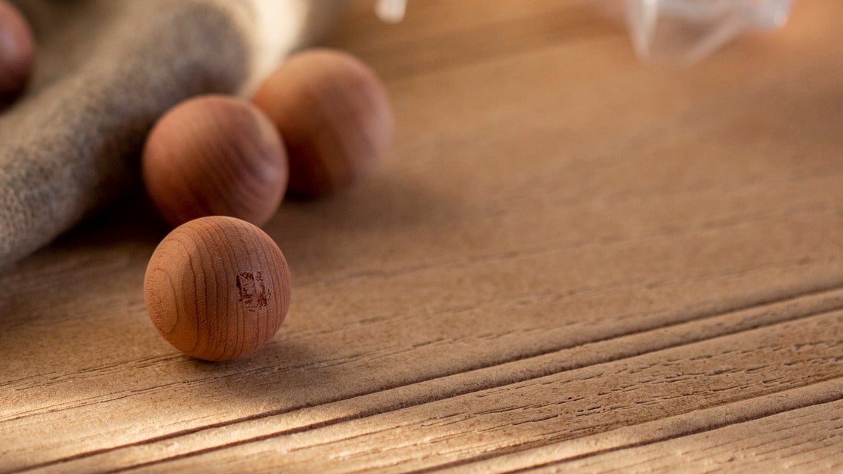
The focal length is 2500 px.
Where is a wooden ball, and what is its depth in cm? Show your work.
Pixel: (218, 287)
Endpoints: (146, 300), (290, 277)
Size in the image = √((290 − 146)² + (300 − 277)²) = 146 px
Physical size ≈ 2.2 cm
Depth = focal length × physical size ÷ size in the image = 2500 × 2.2 ÷ 146 = 37.7 cm
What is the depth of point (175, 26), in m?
0.435
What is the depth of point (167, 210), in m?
0.410
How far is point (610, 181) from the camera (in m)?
0.428
